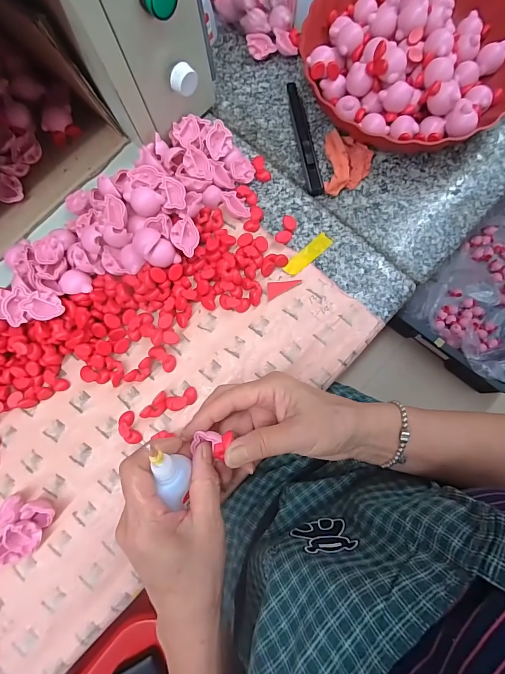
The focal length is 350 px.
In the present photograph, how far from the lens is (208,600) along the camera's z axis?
0.820 ft

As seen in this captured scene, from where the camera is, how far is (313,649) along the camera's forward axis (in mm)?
212

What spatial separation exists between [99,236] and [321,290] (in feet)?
0.745

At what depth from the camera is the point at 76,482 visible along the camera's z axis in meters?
0.347

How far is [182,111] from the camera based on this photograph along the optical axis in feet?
1.283

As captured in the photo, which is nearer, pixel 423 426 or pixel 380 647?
pixel 380 647

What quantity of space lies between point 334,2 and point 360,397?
490 millimetres

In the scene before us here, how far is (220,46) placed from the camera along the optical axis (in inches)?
18.11

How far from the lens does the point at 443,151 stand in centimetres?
40.6

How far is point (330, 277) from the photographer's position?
377 mm

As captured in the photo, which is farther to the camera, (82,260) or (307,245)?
(307,245)

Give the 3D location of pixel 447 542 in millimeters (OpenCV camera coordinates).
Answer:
(119, 124, 215)

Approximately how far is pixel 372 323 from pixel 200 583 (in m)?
0.271

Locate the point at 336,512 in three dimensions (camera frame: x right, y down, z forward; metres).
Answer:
(0.079, 0.162, 0.331)

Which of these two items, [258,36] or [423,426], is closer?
[423,426]

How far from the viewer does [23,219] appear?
1.288 ft

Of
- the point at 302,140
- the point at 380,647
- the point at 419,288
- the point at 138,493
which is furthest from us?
the point at 419,288

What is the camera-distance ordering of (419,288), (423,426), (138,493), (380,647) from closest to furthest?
(380,647)
(138,493)
(423,426)
(419,288)

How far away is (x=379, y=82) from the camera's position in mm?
379

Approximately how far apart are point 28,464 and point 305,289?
1.063 feet

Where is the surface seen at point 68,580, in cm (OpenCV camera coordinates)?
(-16.9, 22.4, 33.5)

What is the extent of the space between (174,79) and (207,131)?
5.8cm

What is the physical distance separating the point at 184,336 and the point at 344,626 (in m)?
0.263
